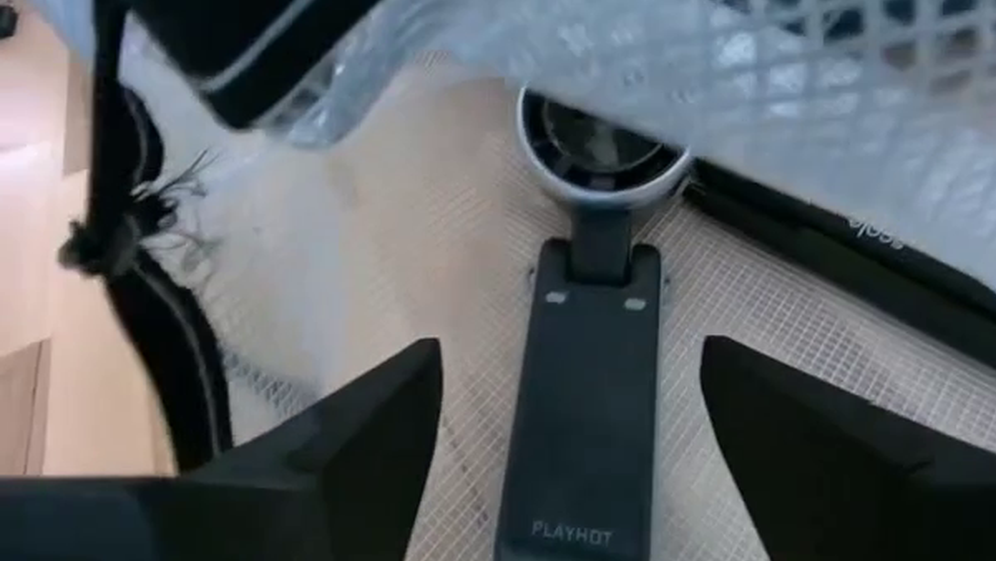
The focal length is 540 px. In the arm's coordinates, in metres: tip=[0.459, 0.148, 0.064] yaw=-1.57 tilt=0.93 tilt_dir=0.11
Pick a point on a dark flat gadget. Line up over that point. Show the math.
Dark flat gadget: pixel (581, 419)
Where the gripper would land: (590, 433)
Offset right in the picture ≈ -0.003 m
Offset up in the picture ≈ 0.005 m
Picture right, in the arm's axes = (cos(yaw), sin(yaw)) = (cos(-1.57), sin(-1.57)) = (0.001, -1.000)
Picture up, in the arm's axes = (-sin(yaw), cos(yaw)) = (1.000, 0.001)
Move = offset right × picture right + offset up × picture up = -0.003 × (0.001, -1.000) + 0.005 × (1.000, 0.001) = (0.005, 0.003) m
Target = tip + move = (0.459, 0.148) + (0.005, 0.003) = (0.464, 0.151) m
Distance to move = √(0.005² + 0.003²) = 0.006 m
Lined up before the move (within 0.02 m)? 0.006 < 0.02, so yes
